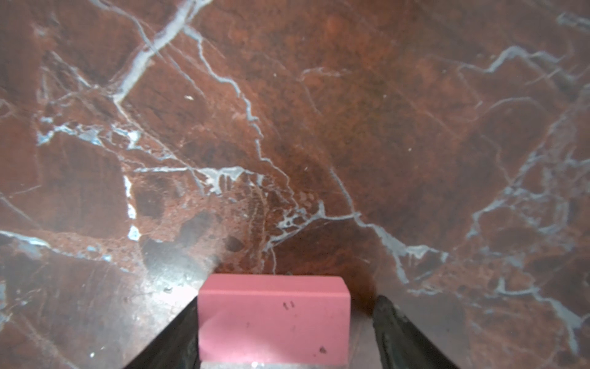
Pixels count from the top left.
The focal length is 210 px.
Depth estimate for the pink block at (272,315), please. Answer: The camera is 8.2 cm from the pink block at (272,315).
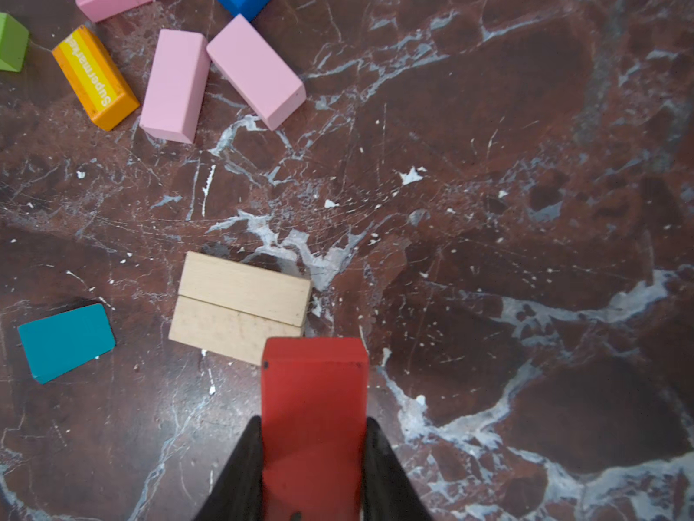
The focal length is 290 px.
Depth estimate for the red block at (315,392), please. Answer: The camera is 8.1 cm from the red block at (315,392).
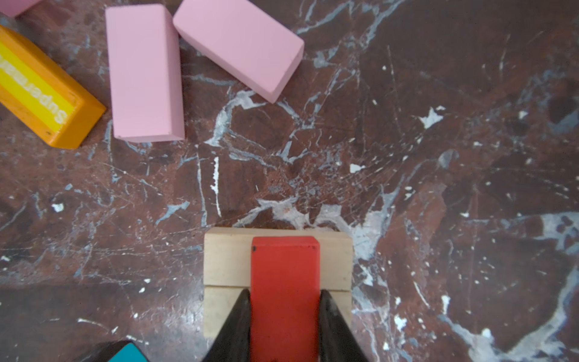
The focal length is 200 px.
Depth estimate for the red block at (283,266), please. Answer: The camera is 8.6 cm from the red block at (283,266).
